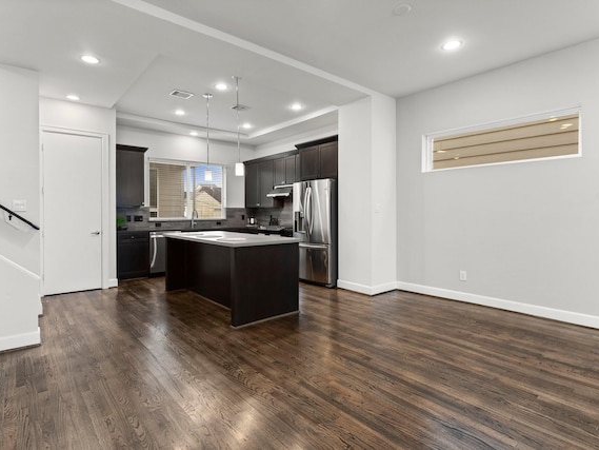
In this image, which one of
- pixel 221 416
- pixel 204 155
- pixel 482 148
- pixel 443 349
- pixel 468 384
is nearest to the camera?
pixel 221 416

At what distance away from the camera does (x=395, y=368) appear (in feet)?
8.51

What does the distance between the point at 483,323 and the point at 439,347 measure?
1005 mm

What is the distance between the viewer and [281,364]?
265cm

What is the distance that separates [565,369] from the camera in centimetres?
261

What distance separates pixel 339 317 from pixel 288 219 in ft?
12.6

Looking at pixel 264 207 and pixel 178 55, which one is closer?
pixel 178 55

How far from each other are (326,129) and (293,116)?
2.76 feet

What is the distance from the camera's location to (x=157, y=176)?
695cm

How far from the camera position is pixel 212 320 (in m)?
3.74

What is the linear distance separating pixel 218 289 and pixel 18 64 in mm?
3364

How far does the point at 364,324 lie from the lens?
364cm

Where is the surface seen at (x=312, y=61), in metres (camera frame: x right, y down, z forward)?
(0.14, -1.86, 3.87)

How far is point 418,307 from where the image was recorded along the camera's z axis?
432 cm

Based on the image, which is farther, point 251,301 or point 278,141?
point 278,141

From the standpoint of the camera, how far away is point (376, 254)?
493 centimetres

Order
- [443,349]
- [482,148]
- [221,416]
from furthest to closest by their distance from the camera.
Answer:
[482,148], [443,349], [221,416]

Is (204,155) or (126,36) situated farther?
(204,155)

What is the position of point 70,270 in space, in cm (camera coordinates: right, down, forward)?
(-340, 67, 495)

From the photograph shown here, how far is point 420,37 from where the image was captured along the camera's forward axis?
337 cm

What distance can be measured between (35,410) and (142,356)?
82 centimetres

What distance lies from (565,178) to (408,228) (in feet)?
6.33

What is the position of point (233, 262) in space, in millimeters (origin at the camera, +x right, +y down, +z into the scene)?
(-689, 392, 3504)
